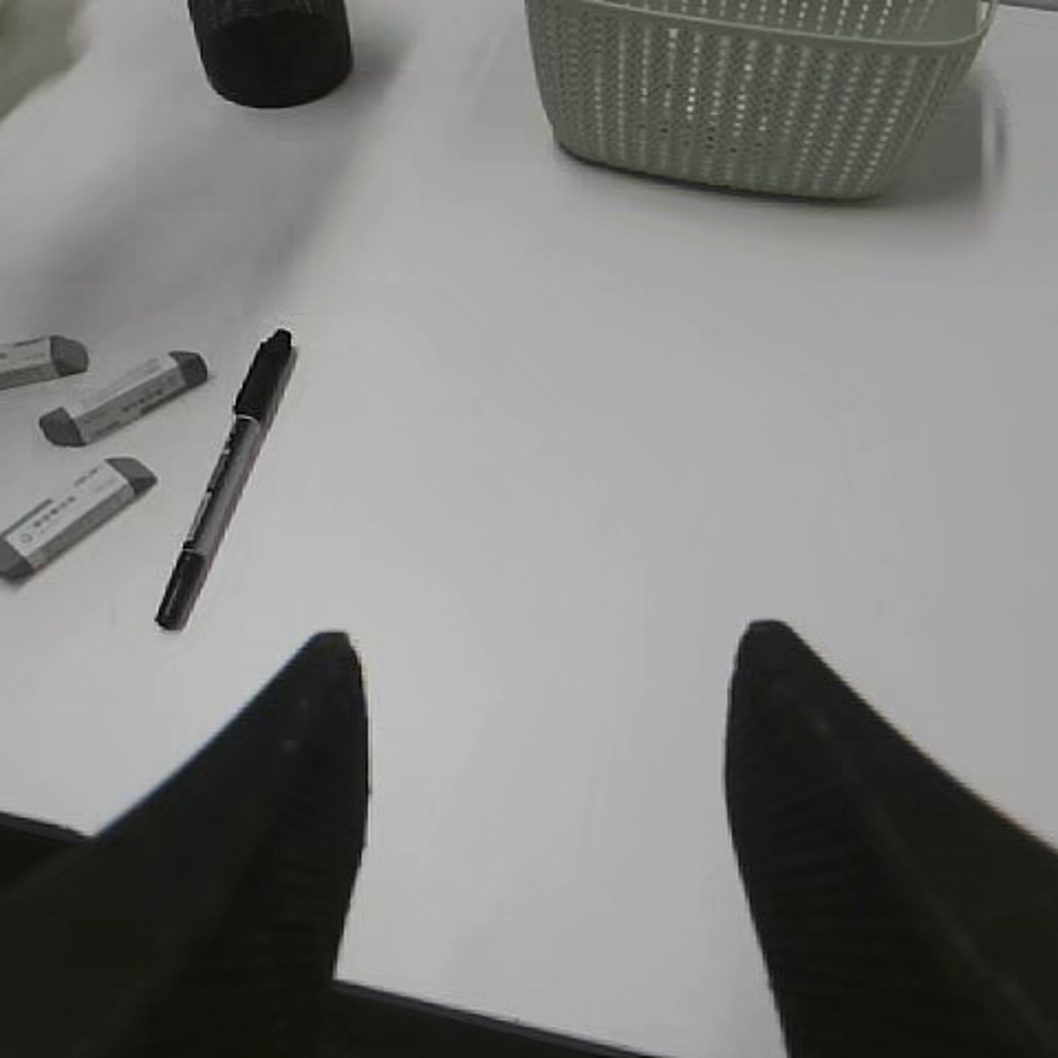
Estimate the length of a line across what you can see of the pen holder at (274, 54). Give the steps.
Real size ≈ 7.3 cm
Opposite edges: (201, 54), (351, 54)
Size in pixels = 351 − 201 = 150 px
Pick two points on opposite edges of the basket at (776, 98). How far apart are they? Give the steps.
Real size ≈ 17.8 cm
Opposite edges: (543, 99), (946, 99)
Size in pixels = 946 − 543 = 403 px
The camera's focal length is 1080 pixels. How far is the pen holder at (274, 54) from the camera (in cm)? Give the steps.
Distance = focal length × real size ÷ size in pixels = 1080 × 7.3 ÷ 150 = 52.6 cm
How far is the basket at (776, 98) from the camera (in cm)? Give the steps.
Distance = focal length × real size ÷ size in pixels = 1080 × 17.8 ÷ 403 = 47.7 cm
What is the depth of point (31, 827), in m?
0.33
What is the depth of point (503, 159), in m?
0.53
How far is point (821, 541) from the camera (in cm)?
40.1
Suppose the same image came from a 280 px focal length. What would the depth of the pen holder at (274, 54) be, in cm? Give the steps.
Distance = focal length × real size ÷ size in pixels = 280 × 7.3 ÷ 150 = 13.6 cm
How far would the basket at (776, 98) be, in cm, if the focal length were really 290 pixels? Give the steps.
Distance = focal length × real size ÷ size in pixels = 290 × 17.8 ÷ 403 = 12.8 cm
